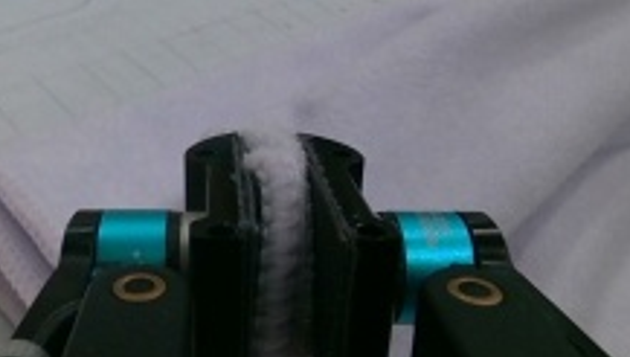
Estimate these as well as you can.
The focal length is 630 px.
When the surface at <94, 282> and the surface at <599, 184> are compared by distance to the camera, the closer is the surface at <94, 282>.
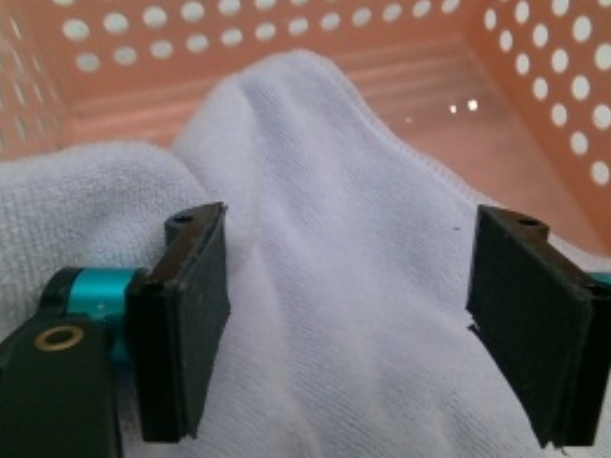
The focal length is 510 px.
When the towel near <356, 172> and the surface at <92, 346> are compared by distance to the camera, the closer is the surface at <92, 346>.
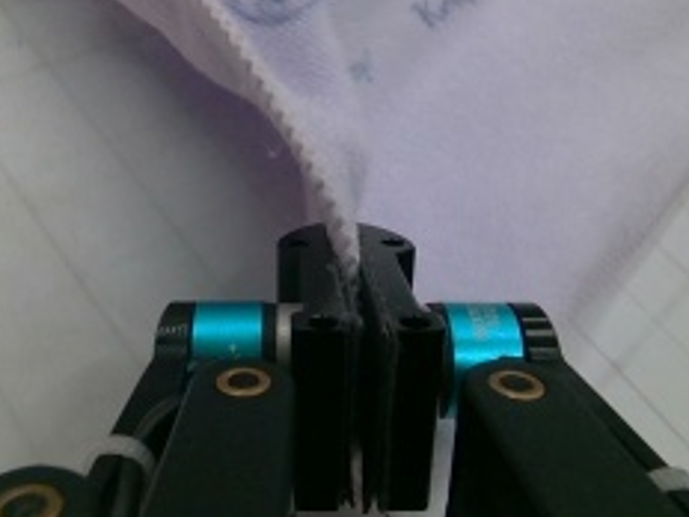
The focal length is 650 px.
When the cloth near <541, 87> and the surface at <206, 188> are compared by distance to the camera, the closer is the surface at <206, 188>.
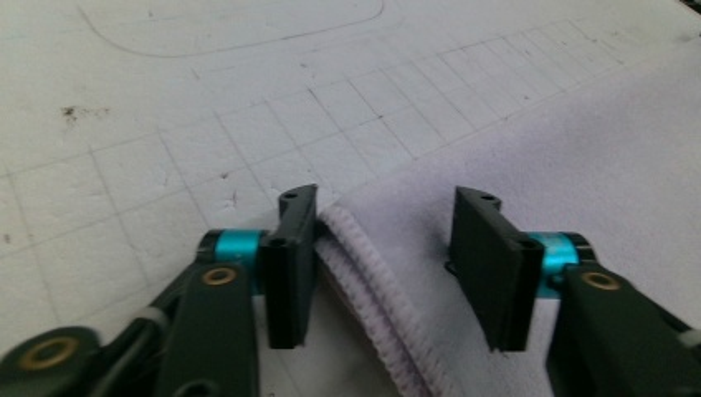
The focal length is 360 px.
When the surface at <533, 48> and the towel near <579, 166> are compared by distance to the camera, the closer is the towel near <579, 166>.
